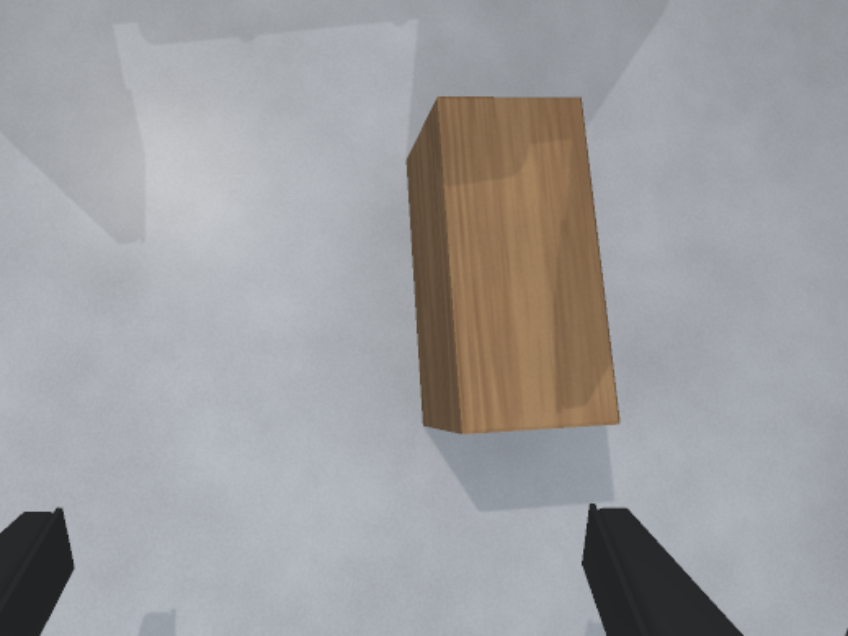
### Which is closer to the manipulator's fingertips, the spot at pixel (379, 89) or the spot at pixel (378, 309)?
the spot at pixel (378, 309)

### Fingertips to the block: how far?
approx. 7.5 centimetres

